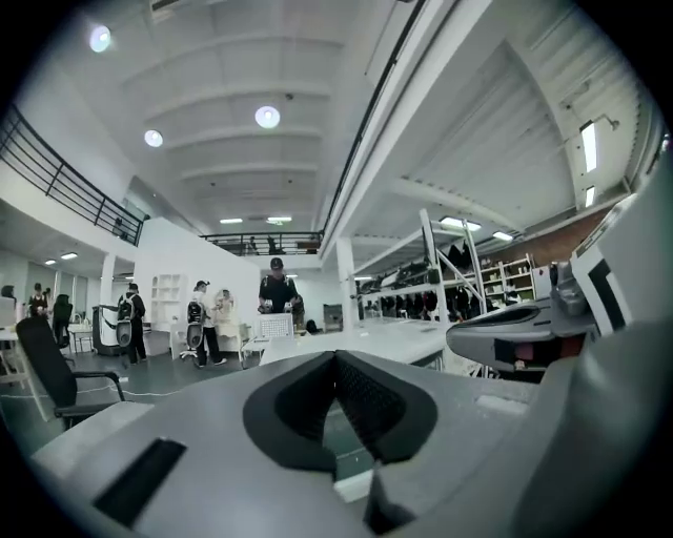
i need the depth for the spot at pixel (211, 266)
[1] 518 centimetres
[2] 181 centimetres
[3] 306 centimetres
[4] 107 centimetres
3
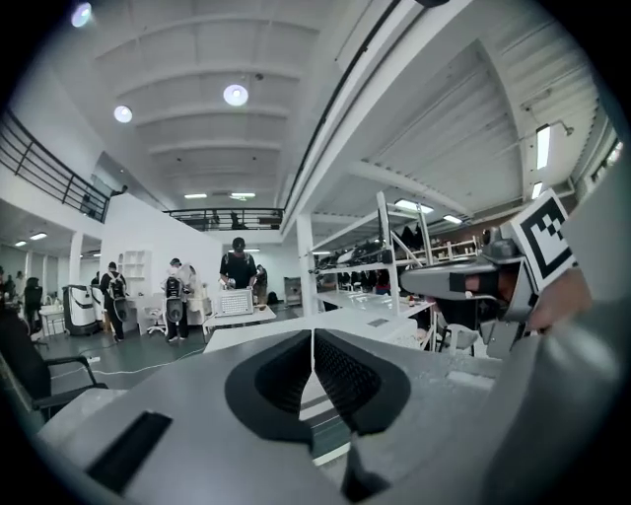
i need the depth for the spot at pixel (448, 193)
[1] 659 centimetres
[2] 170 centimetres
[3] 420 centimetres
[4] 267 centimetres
4
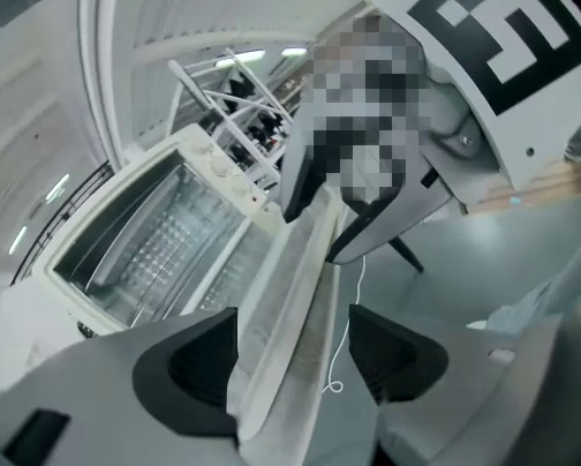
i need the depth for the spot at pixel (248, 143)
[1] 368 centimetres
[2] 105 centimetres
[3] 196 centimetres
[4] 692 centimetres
2
